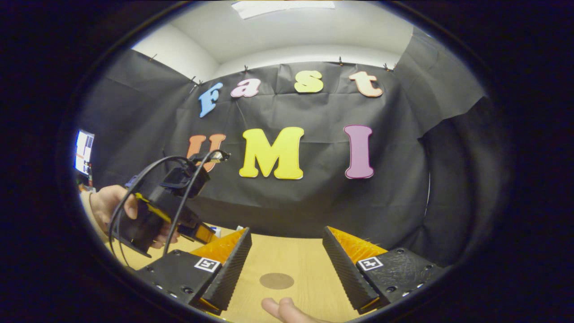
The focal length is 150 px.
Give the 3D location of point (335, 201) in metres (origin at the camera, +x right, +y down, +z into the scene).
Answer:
(0.228, 0.200, 0.648)

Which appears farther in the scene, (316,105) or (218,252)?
(316,105)

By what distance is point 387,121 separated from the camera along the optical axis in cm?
63.9

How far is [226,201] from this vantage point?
0.723m

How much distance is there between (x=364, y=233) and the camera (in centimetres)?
57.8

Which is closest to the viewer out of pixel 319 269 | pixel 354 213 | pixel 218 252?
pixel 218 252

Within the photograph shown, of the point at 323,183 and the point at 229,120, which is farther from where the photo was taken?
the point at 229,120

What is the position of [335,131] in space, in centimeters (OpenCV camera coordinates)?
(25.3, -20.8, 72.9)

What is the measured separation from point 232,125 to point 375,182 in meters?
0.933

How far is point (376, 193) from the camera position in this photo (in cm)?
60.1

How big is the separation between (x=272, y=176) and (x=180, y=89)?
146.0 centimetres

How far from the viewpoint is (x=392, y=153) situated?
23.89 inches

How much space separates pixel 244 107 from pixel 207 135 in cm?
35.1

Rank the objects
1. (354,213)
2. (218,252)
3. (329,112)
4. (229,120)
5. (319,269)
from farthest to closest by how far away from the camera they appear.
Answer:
(229,120) → (329,112) → (354,213) → (319,269) → (218,252)

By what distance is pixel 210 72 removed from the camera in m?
1.312

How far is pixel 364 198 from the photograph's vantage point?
2.015ft

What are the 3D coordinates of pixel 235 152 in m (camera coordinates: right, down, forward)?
(-0.319, -0.084, 0.818)

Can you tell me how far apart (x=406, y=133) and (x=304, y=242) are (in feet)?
2.813

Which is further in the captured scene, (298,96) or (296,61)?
(296,61)

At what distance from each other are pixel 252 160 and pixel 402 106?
40.03 inches

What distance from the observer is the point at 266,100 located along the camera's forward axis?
888 millimetres

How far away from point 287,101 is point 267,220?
32.46 inches

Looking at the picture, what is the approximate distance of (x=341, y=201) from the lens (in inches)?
25.25
